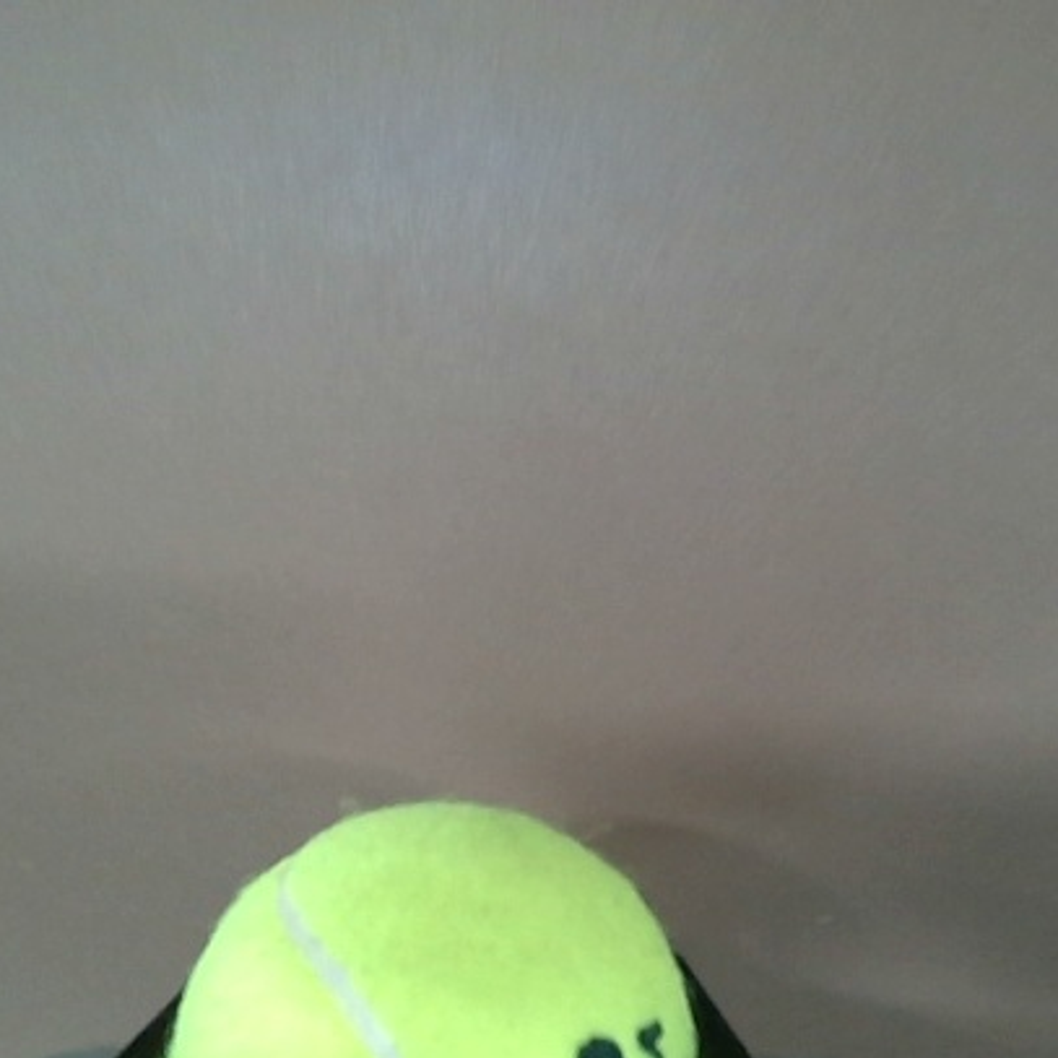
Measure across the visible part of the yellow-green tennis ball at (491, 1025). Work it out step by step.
Actual size ≈ 5.7 cm
Opposite edges: (175, 1025), (692, 1025)
Size in the image = 692 - 175 = 517 px
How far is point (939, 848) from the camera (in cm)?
15.8
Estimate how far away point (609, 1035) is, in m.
0.103
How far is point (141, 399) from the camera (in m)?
0.175
